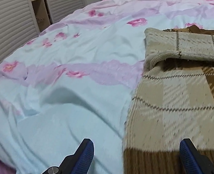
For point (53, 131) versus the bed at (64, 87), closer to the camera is point (53, 131).
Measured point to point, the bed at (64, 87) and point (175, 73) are 20.5 centimeters apart.
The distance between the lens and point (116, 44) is 41.5 centimeters.
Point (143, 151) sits 12.8 centimeters from the camera.
